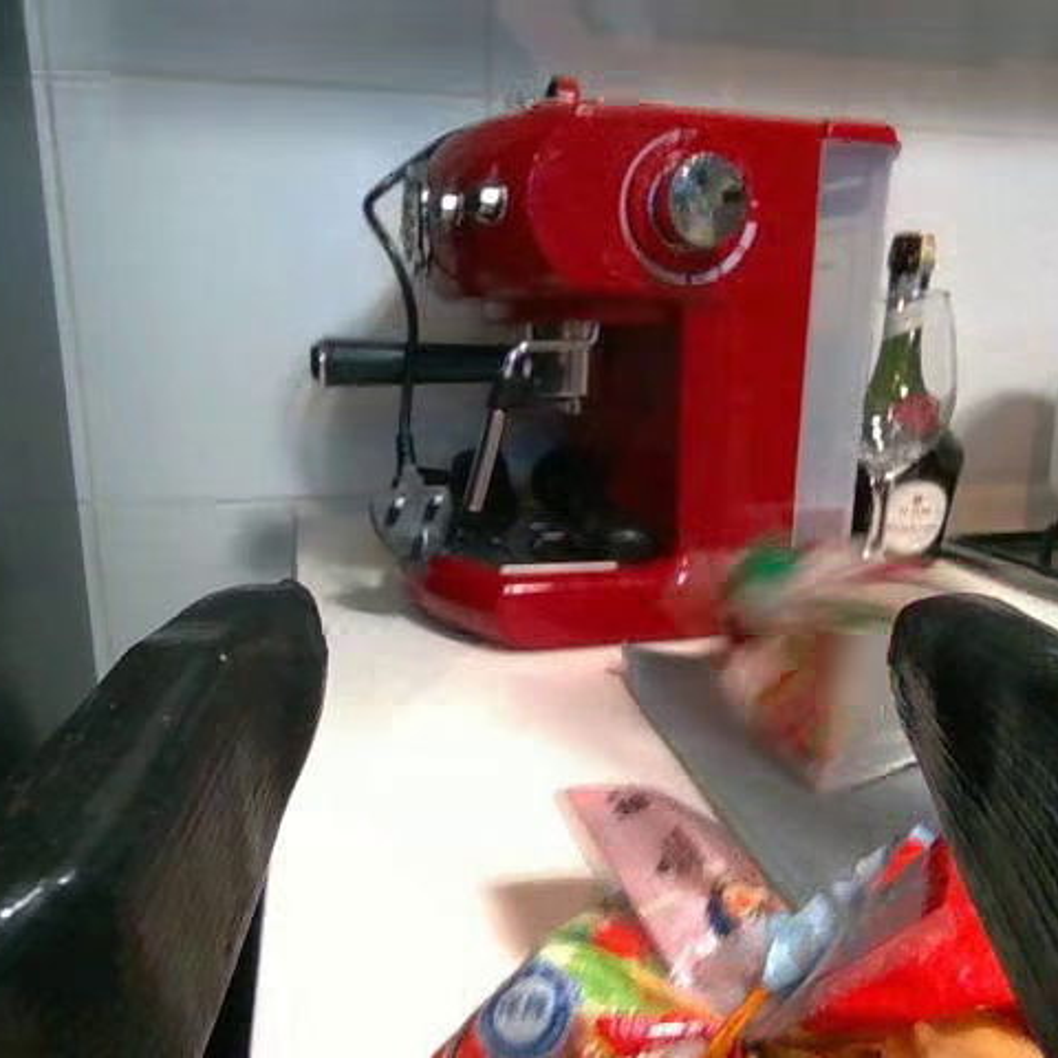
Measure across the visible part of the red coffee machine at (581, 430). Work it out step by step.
Real size ≈ 26.8 cm
Edge pixels: (555, 644), (623, 104)
Size in the image = √((623 − 555)² + (644 − 104)²) = 544 px
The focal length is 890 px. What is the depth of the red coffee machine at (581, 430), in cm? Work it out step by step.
Distance from the camera = focal length × real size ÷ size in the image = 890 × 26.8 ÷ 544 = 43.8 cm
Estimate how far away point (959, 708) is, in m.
0.084
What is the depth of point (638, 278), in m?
0.443
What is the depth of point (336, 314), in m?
0.615
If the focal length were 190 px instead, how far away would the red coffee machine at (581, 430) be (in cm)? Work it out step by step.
Distance from the camera = focal length × real size ÷ size in the image = 190 × 26.8 ÷ 544 = 9.4 cm
